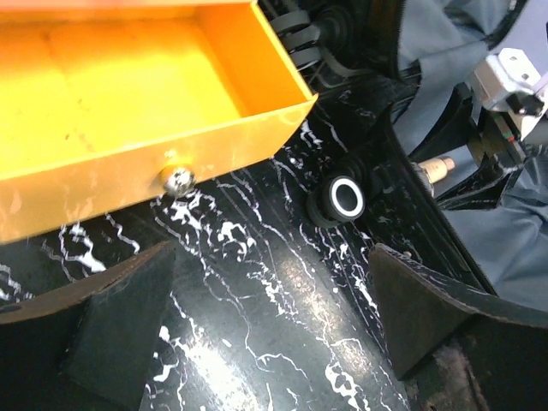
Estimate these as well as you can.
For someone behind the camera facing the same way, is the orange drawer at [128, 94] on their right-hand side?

No

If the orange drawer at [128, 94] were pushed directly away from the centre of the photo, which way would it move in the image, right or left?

Left

